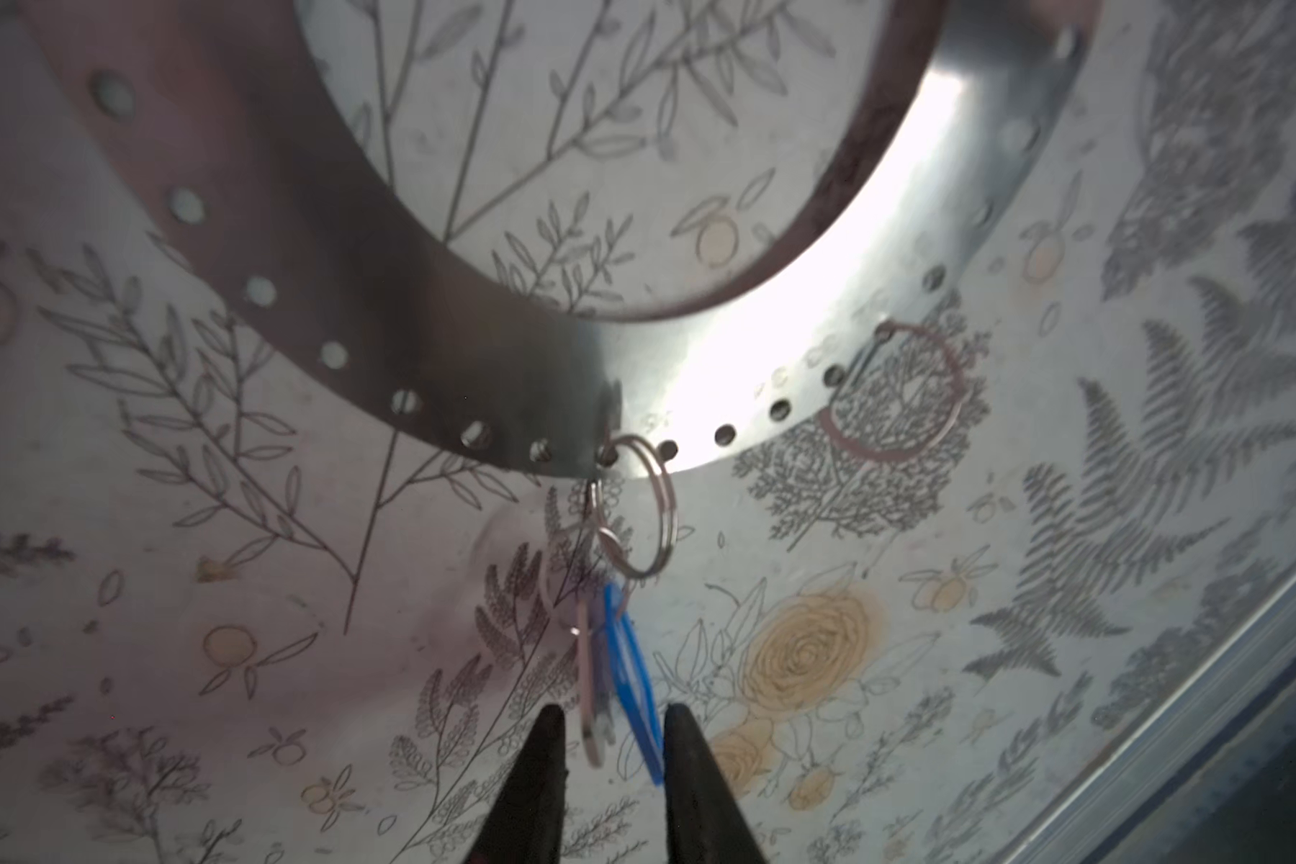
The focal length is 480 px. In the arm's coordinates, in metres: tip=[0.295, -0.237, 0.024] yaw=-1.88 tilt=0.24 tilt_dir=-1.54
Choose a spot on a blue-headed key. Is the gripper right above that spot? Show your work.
Blue-headed key: at (632, 681)
Where the gripper would land: (606, 703)
Offset right in the image: about 0.006 m
Offset up in the image: about 0.003 m
Image right, in the arm's axes = (cos(yaw), sin(yaw)) = (cos(-1.88), sin(-1.88)) = (-0.304, -0.953)
Image up, in the arm's axes = (-sin(yaw), cos(yaw)) = (0.953, -0.304)
Move = offset right * image right + offset up * image up = 0.006 * (-0.304, -0.953) + 0.003 * (0.953, -0.304) = (0.001, -0.007) m
Goal = tip + move = (0.295, -0.237) + (0.001, -0.007) = (0.296, -0.244) m
Distance to move = sqrt(0.001^2 + (-0.007)^2) = 0.007 m
Lined up (within 0.02 m)? 0.007 < 0.02, so yes
